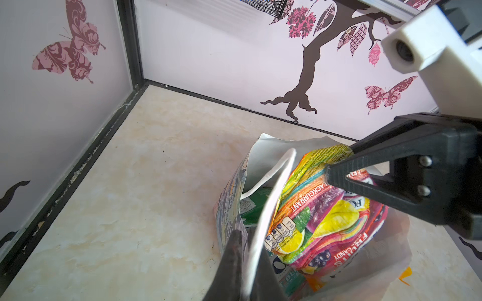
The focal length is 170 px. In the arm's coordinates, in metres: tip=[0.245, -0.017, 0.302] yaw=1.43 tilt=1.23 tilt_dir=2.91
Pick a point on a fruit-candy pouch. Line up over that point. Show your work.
Fruit-candy pouch: pixel (313, 216)
Where the gripper would land: (198, 291)
Gap right in the image ≈ 0.078 m
Gap up in the image ≈ 0.033 m
Image right, in the arm's axes = (cos(yaw), sin(yaw)) = (cos(1.43), sin(1.43)) = (0.140, 0.990)
Image up, in the arm's axes = (-sin(yaw), cos(yaw)) = (-0.990, 0.140)
Move = gap right · image right + gap up · image up = 0.078 · (0.140, 0.990) + 0.033 · (-0.990, 0.140) = (-0.022, 0.082) m
New position = tip + move = (0.245, -0.017) + (-0.022, 0.082) = (0.223, 0.065) m
Length of the move = √((-0.022)² + 0.082²) = 0.085 m
Lined up already (within 0.02 m)? 0.085 ≥ 0.02, so no
